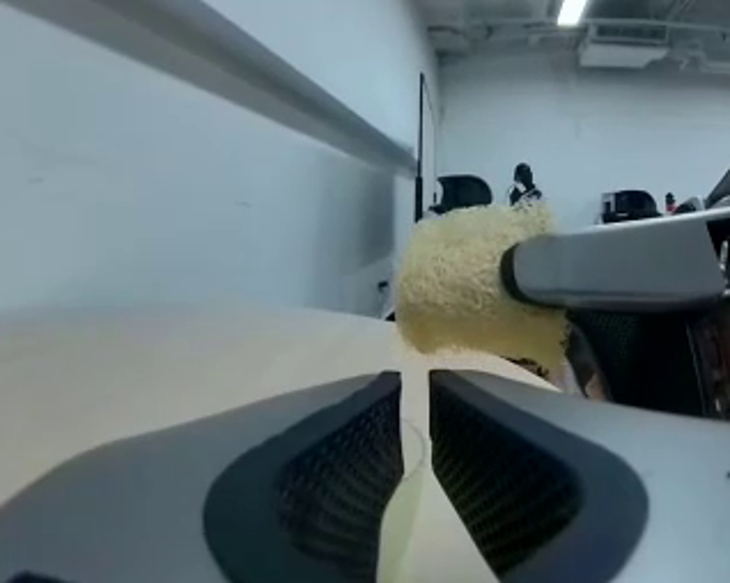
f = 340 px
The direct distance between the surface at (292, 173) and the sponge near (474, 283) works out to one hundred thirty-eight centimetres.
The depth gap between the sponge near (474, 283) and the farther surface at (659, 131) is two hundred fifty-three centimetres.
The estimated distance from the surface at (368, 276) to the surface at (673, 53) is three hundred eighty centimetres.
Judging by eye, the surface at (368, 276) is two hundred thirty-six centimetres from the camera.
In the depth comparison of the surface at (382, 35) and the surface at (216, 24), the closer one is the surface at (216, 24).
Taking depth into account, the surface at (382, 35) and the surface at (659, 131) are three hundred twenty-nine centimetres apart.
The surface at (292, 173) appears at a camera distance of one hundred thirty-eight centimetres.
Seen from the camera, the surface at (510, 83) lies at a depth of three hundred nineteen centimetres.
